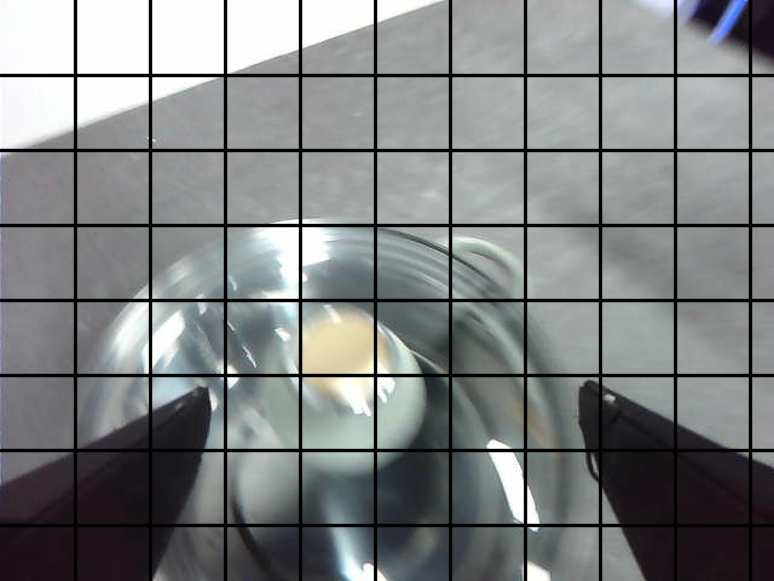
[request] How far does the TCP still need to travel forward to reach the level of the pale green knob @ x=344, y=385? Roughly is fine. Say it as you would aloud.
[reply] eight centimetres
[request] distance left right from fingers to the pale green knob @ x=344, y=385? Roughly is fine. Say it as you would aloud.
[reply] left: two centimetres
